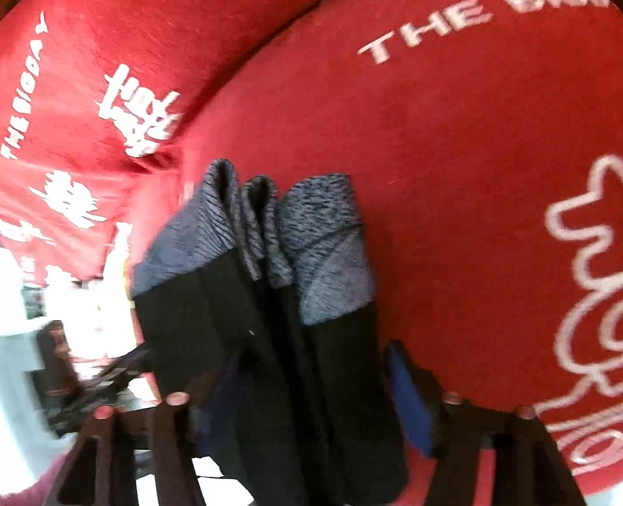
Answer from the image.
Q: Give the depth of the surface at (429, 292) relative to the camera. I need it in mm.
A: 121 mm.
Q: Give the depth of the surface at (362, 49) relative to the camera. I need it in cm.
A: 14.6 cm.
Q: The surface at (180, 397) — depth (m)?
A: 0.068 m.
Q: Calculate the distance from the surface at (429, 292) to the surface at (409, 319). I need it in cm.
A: 1.8 cm.
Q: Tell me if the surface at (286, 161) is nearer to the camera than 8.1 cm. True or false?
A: False.
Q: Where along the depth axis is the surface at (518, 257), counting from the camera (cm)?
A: 9.2 cm.
